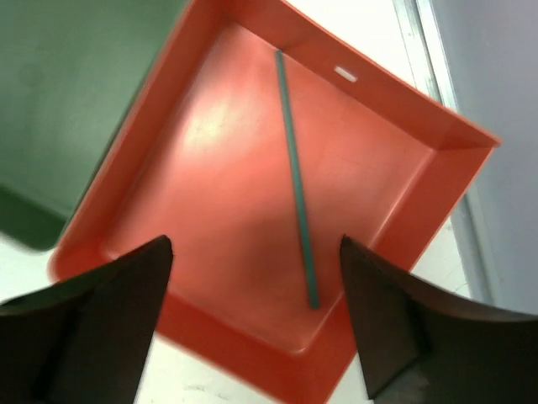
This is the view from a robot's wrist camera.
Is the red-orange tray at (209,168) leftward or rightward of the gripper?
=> Left.
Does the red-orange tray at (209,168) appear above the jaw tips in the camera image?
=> Yes.
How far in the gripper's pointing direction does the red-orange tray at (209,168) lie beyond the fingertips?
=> 8.9 centimetres.
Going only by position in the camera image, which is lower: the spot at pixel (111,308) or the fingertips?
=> The spot at pixel (111,308).
